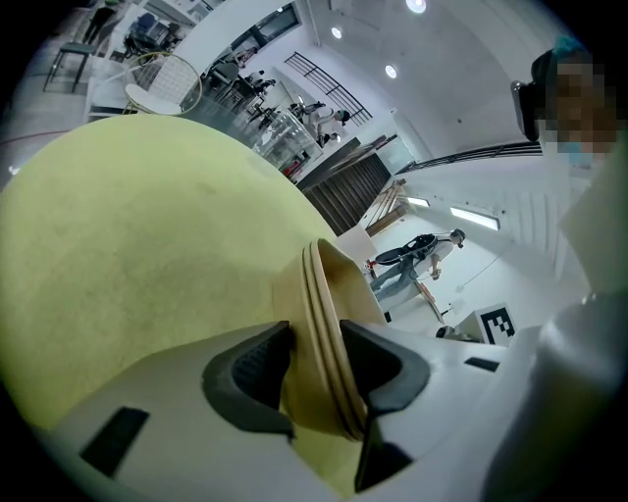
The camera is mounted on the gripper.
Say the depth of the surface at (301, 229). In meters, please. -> The camera is 0.282 m from the surface at (301, 229).
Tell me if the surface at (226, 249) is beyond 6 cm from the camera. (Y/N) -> Y
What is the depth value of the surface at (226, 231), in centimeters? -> Roughly 12.6 cm.
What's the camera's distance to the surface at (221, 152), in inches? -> The depth is 7.6 in.
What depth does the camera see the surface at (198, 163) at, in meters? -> It's roughly 0.137 m from the lens.
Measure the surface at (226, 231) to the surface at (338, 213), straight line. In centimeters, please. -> 286.2 cm or so.
